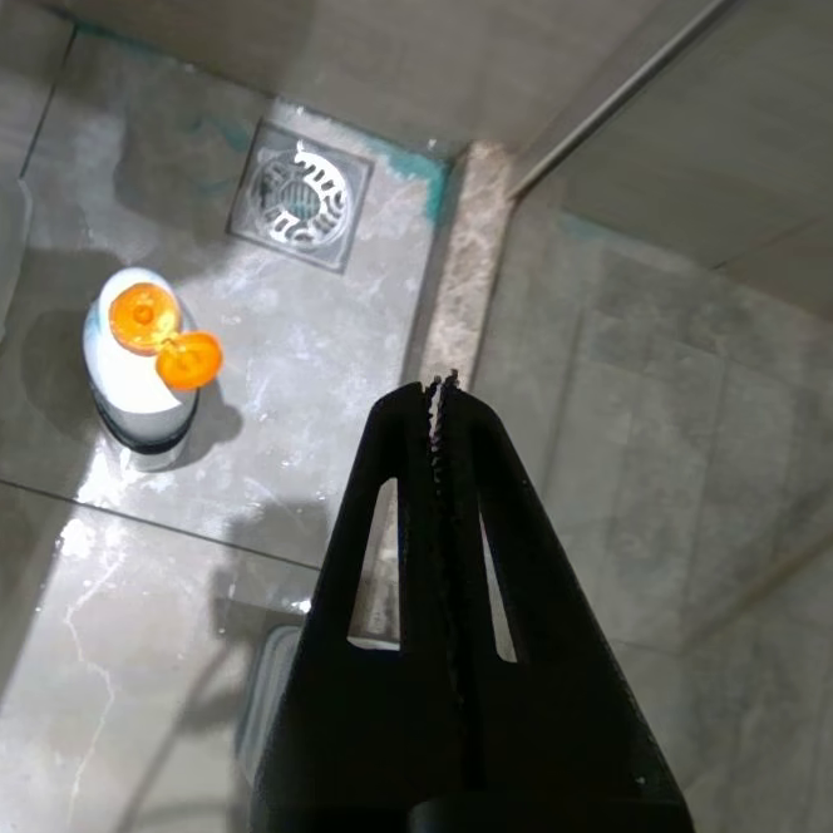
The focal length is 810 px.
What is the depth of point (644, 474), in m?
0.711
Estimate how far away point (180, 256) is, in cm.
65.1
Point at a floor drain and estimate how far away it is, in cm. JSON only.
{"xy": [297, 195], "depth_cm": 68.5}
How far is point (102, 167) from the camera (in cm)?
64.5
